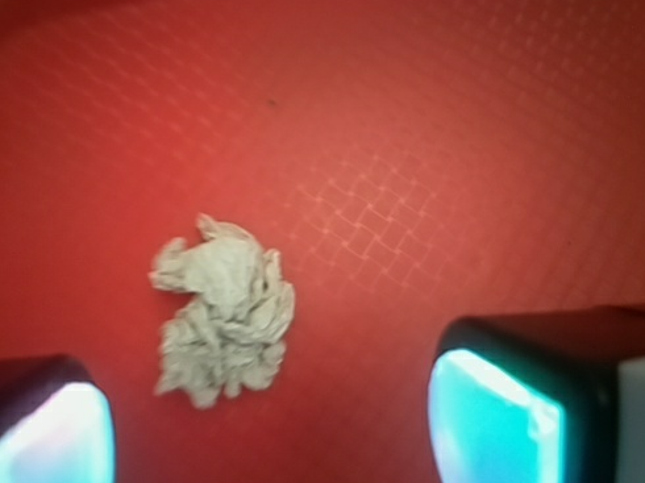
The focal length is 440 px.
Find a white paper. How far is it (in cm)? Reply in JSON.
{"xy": [224, 308], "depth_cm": 13.6}
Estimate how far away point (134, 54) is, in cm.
17.5
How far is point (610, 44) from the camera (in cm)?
16.7
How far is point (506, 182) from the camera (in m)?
0.16
